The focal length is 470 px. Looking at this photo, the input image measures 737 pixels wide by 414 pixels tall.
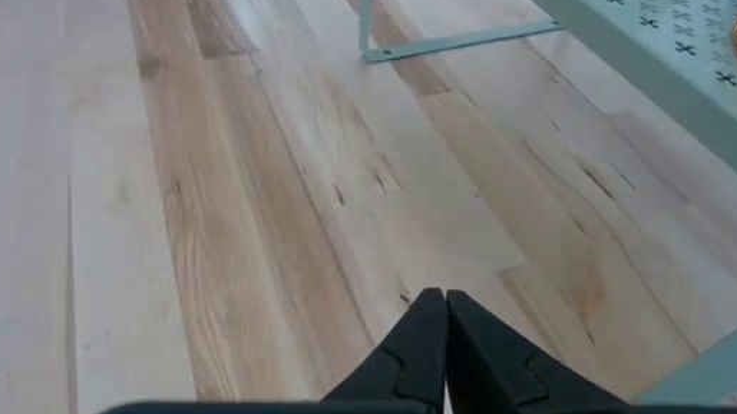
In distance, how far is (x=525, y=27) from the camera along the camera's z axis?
0.404 metres

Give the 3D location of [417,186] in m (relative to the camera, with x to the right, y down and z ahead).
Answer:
(0.030, -0.012, 0.276)

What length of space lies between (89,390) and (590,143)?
312 mm

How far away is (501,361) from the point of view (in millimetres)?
67

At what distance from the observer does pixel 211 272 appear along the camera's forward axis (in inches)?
9.10

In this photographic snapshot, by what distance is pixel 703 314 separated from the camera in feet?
0.749

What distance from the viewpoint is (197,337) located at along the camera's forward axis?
0.210 metres

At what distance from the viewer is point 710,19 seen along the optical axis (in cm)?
15.1

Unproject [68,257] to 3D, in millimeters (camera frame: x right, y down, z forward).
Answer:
(-144, 24, 233)

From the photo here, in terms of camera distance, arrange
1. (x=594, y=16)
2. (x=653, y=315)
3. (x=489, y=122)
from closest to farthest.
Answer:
(x=594, y=16) < (x=653, y=315) < (x=489, y=122)

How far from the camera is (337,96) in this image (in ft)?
1.072

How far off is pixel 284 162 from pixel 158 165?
0.070 m

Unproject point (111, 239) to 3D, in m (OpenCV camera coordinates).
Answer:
(-0.128, 0.017, 0.241)

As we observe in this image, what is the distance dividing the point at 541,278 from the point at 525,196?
0.189ft

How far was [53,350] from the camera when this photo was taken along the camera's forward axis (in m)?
0.203

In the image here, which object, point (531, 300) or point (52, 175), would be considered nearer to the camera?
point (531, 300)

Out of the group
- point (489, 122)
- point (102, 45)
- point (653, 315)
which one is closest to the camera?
point (653, 315)

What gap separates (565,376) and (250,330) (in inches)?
6.83

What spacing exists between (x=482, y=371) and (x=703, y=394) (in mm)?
106

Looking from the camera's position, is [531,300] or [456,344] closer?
[456,344]

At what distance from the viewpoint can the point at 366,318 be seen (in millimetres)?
219

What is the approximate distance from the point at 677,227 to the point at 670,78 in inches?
6.85

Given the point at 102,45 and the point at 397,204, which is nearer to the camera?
the point at 397,204
